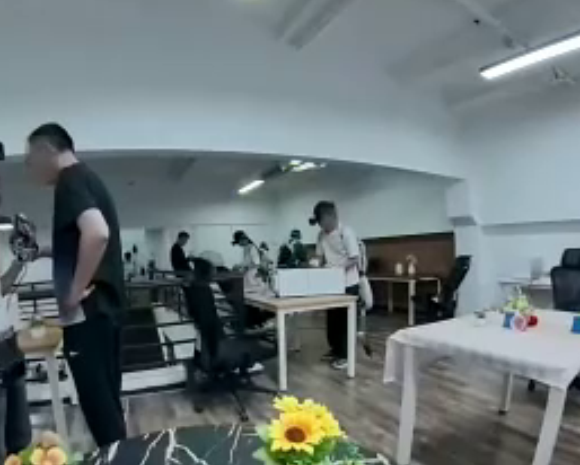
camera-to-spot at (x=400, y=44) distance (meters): 4.1
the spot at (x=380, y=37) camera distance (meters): 4.0
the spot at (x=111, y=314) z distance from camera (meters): 1.3
